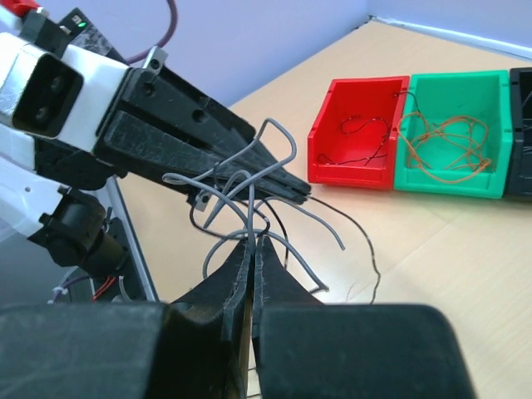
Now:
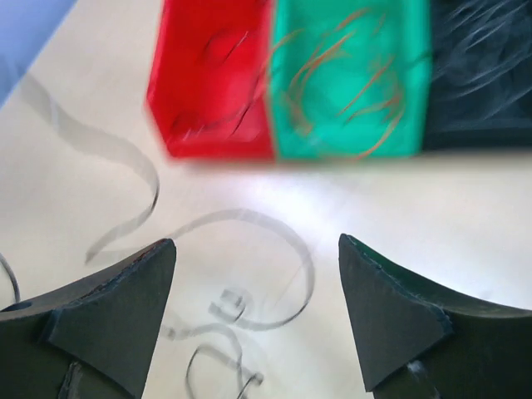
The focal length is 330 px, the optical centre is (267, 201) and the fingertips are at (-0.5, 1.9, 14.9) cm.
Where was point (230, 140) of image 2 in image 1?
[361, 169]
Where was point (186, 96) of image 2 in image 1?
[329, 145]
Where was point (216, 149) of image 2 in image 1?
[348, 175]
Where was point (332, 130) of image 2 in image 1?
[437, 171]
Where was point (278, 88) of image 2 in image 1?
[403, 139]
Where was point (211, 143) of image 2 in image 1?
[346, 169]
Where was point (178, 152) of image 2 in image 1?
[320, 171]
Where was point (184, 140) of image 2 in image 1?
[326, 166]
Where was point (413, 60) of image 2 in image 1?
[503, 130]
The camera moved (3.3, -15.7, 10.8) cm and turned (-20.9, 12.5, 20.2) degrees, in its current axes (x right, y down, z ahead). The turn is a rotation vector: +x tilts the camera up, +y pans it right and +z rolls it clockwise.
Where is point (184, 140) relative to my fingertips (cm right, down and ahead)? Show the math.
Same point in image 1: (326, 166)
Lens distortion: small
Without the rotation = (326, 166) rotated by (20.9, -12.5, -20.2) degrees = (216, 29)
Disparity in y = 29 - 140 = -111 px
Pixels from centre = 29 - 201 = -172 px
Depth = (focal length × move down - pixels from centre × move ahead) / disparity = (330 × (-15.7) - (-172) × 10.8) / (-111) = (-5181 - (-1857.6)) / (-111) = -3323.4 / (-111) = 29.9 cm
Right of the camera = (x - centre x) × depth / focal length = (184 - 267) × 29.9 / 330 = -7.5 cm
Down from the camera = (y - centre y) × depth / focal length = (140 - 201) × 29.9 / 330 = -5.5 cm
From the fingertips = (right, down, depth) - fingertips = (-7.5, -5.5, 29.9) - (-0.5, 1.9, 14.9) = (-7.0, -7.4, 15.0) cm
Would the fingertips close on that exact spot? no
